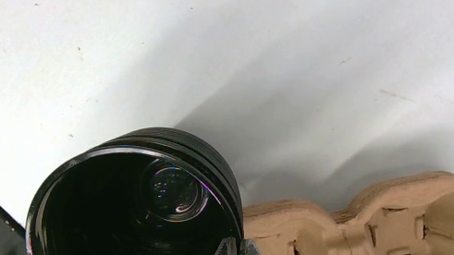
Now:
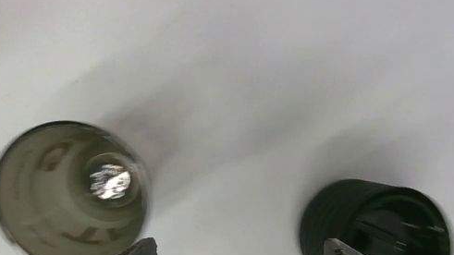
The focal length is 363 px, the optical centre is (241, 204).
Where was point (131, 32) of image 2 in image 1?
out of view
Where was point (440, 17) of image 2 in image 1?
out of view
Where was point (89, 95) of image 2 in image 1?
out of view
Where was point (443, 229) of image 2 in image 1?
out of view
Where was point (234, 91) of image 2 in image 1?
out of view
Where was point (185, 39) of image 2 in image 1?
out of view
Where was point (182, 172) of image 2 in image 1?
out of view
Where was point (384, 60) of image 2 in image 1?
out of view
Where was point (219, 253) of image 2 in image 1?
out of view
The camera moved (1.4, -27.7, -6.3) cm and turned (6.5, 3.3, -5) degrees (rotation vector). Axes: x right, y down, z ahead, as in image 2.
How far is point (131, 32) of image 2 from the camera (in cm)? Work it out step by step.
Same point in image 1: out of view, so can't triangulate
Estimated depth ≈ 27.6 cm
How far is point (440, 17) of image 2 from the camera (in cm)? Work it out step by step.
Same point in image 1: out of view, so can't triangulate
Estimated depth ≈ 29.7 cm
